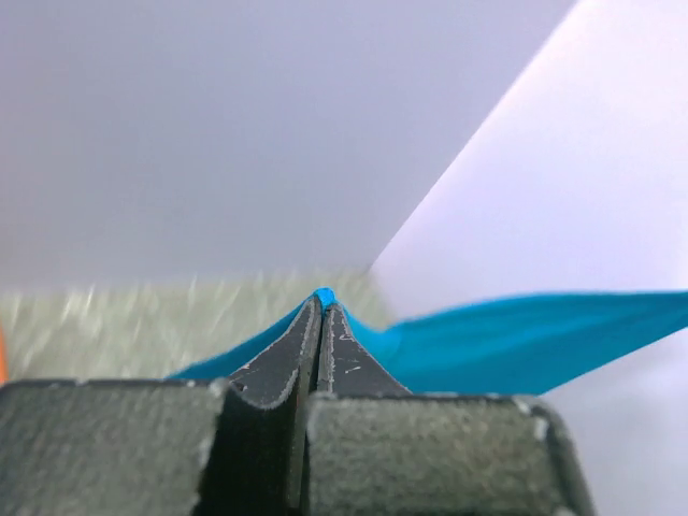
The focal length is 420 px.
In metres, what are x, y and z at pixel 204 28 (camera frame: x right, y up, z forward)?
(-0.163, 0.274, 0.492)

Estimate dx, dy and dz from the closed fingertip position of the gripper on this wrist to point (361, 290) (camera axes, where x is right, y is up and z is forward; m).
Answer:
(0.056, -0.060, 0.939)

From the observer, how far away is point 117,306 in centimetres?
71.9

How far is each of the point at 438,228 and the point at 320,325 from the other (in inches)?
36.56

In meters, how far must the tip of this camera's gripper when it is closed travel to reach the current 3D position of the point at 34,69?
0.49

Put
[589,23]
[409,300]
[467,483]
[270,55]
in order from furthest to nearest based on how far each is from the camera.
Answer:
1. [409,300]
2. [589,23]
3. [270,55]
4. [467,483]

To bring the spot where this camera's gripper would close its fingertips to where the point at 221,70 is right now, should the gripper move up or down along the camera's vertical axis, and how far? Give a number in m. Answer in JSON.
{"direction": "up", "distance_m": 0.265}

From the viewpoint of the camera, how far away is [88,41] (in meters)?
0.45

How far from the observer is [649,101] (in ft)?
2.28

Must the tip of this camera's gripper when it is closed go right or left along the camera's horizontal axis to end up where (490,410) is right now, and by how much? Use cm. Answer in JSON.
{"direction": "right", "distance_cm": 1.7}

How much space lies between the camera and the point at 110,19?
0.44m

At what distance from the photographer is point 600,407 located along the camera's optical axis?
2.533ft

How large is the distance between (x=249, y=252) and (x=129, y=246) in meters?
0.24

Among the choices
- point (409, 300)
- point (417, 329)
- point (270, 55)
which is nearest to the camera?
point (417, 329)

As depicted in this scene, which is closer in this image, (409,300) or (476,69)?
(476,69)

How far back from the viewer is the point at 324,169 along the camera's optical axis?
0.79 m

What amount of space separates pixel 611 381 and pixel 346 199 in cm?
60.9

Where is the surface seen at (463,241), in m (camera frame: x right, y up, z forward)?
(0.278, 0.044, 0.964)

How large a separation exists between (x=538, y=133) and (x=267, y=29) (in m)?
0.57

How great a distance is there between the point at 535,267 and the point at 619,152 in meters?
0.25

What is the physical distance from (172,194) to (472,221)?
0.63 m

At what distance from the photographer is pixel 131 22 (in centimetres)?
45.2

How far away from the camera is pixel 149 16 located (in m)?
0.46

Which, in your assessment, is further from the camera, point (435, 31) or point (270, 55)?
point (435, 31)

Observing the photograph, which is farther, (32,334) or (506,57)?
(506,57)

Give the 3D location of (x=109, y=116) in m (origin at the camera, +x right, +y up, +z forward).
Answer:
(-0.291, 0.179, 0.519)

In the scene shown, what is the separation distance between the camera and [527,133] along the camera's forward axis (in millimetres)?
844
